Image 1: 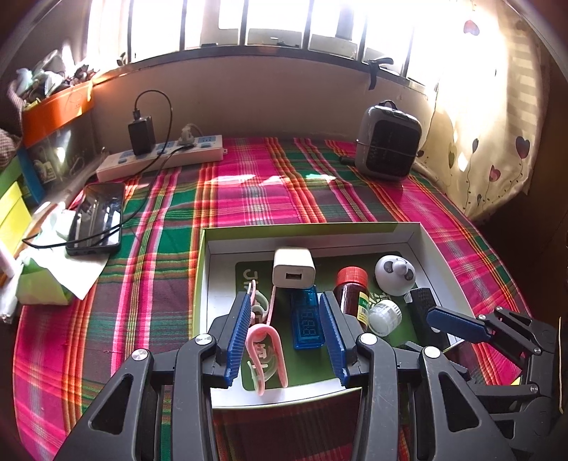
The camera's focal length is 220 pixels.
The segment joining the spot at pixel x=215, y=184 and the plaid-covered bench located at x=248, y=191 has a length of 5.3 centimetres.
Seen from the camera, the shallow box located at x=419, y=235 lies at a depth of 22.7 centimetres.
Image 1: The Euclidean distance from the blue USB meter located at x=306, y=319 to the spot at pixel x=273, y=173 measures 25.0 centimetres.
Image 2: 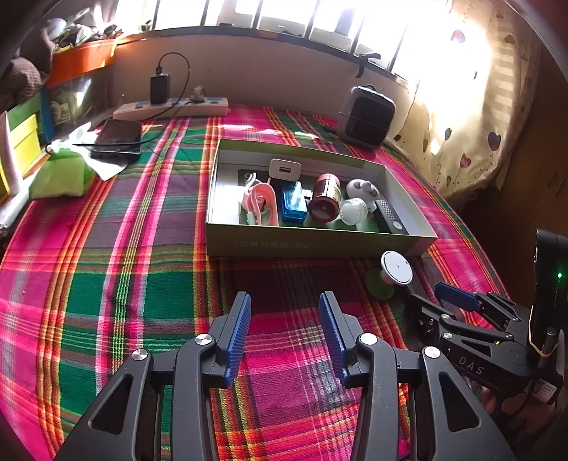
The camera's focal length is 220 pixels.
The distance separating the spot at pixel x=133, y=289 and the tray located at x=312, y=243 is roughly 14.4 centimetres.
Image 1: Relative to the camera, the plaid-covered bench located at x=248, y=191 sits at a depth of 29.3 centimetres.
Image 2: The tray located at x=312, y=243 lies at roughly 17.2 centimetres from the camera.
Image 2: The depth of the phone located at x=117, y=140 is 22.0 centimetres.
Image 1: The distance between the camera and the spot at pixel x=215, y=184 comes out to 30.0 centimetres.
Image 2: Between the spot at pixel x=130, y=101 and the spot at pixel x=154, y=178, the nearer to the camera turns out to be the spot at pixel x=154, y=178.
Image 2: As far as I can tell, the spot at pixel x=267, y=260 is 17.7 centimetres from the camera.
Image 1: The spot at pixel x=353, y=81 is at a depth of 40.5 centimetres.
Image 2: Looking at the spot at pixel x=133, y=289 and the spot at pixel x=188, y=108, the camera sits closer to the spot at pixel x=133, y=289.
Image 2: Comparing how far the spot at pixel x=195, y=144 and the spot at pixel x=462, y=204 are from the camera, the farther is the spot at pixel x=462, y=204.
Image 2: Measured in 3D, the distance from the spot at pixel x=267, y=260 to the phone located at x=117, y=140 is 27.8 centimetres.
